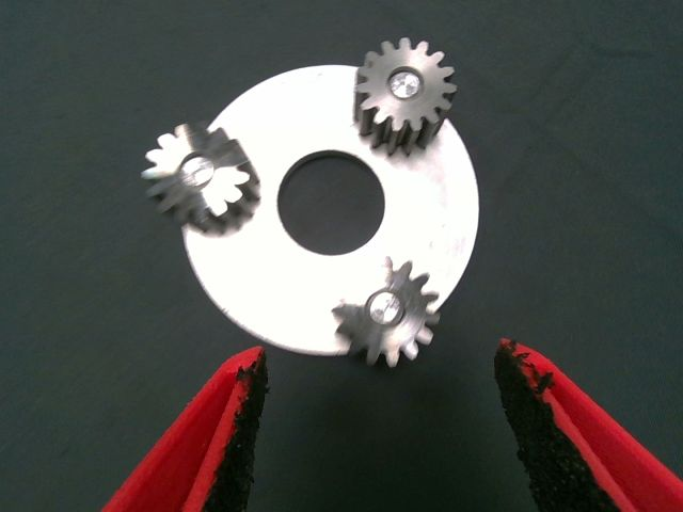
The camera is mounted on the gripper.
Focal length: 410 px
Suppose the larger gear seen at column 403, row 90 is moved to where the smaller gear seen at column 203, row 175 now sits. Which way does it go in the image, right or left? left
Suppose a fan blew on the smaller gear seen at column 203, row 175 from the side that faces the centre of the picture. Which way would it get pushed, right or left? left
